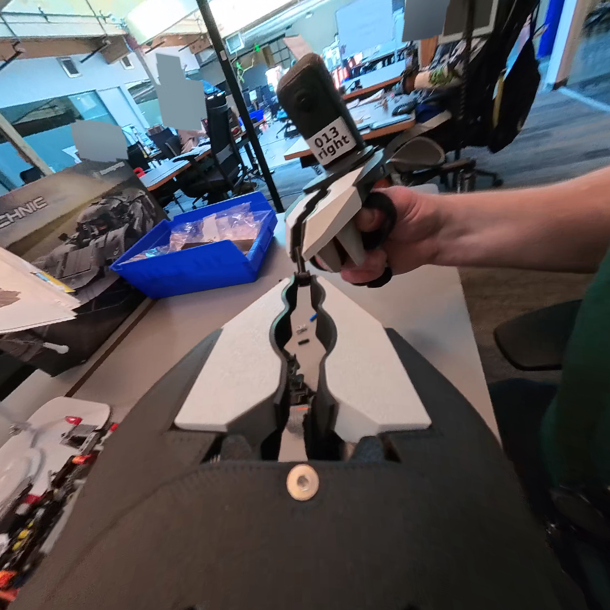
What is the depth value of the grey table at (412, 313)?
A. 7 in
B. 13 in
C. 4 in
D. 25 in
B
Of the two, the blue bin at (198, 254) and the small dark connector at (302, 276), which one is farther back?
A. the small dark connector
B. the blue bin
B
Which of the point at (32, 179) or the point at (460, 145) is the shorter distance from the camera?
A. the point at (460, 145)
B. the point at (32, 179)
A
If I'm looking through this camera, how far away is the point at (34, 161)?
A. 195 in
B. 139 in
C. 70 in
D. 98 in
A
How far is the point at (83, 548) to the point at (34, 161)?
A. 876 in
B. 1487 in
C. 304 in
D. 516 in
C
